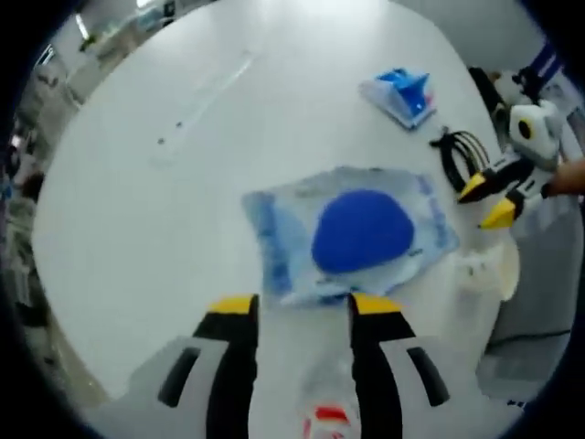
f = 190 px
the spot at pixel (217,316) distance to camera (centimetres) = 8.0
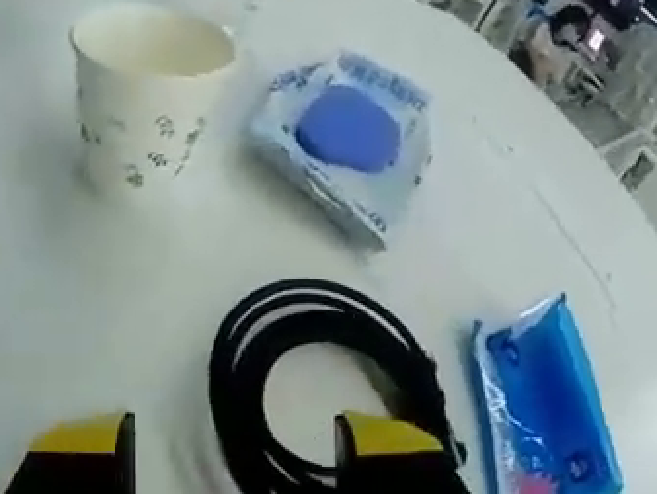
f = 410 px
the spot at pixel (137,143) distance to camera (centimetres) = 15.3
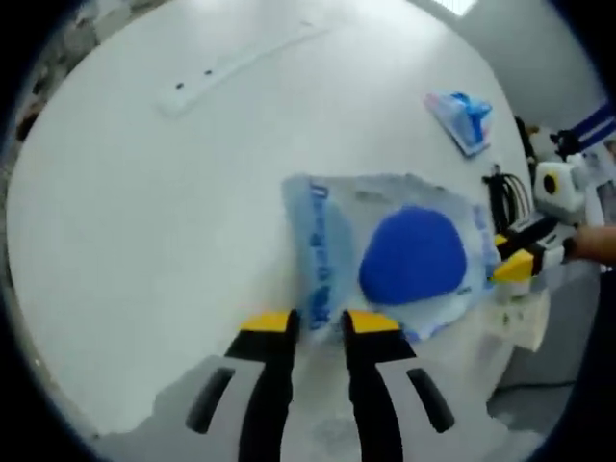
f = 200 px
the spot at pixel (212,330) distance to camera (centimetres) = 11.1
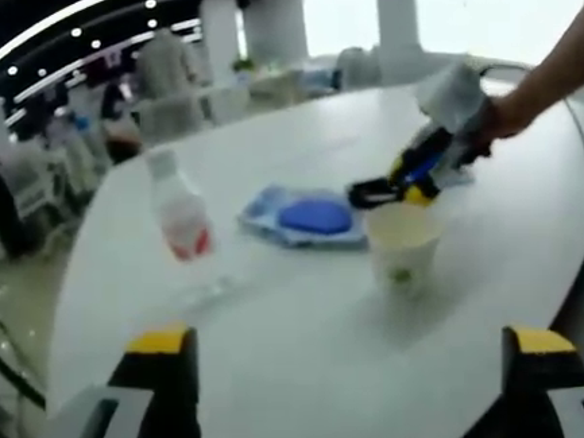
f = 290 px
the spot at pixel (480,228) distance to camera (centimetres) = 32.6
